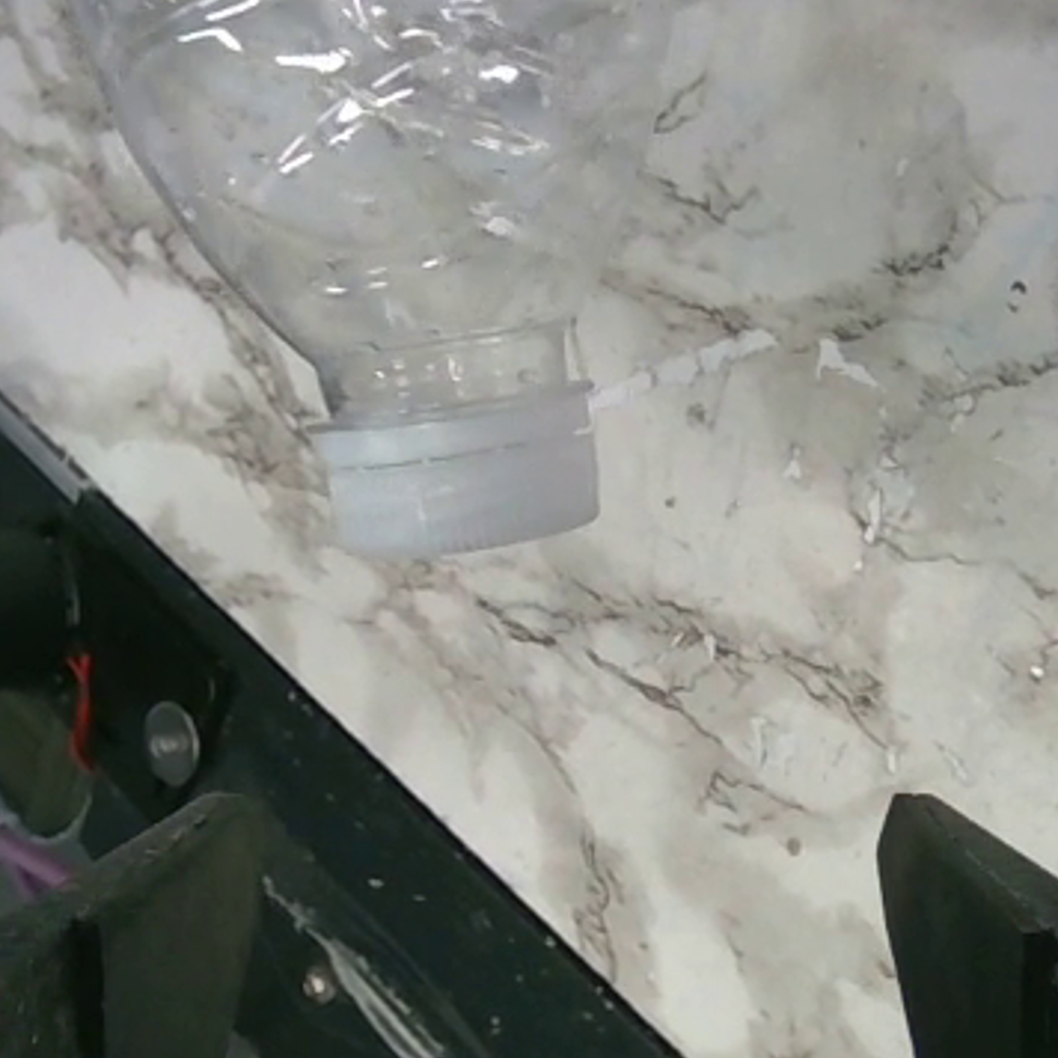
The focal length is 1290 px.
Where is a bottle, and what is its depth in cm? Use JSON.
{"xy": [378, 93], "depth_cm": 12.3}
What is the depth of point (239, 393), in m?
0.42
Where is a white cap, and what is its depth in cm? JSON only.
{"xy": [468, 479], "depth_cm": 14.0}
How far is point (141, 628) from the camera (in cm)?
45.5
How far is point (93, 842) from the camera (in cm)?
49.6
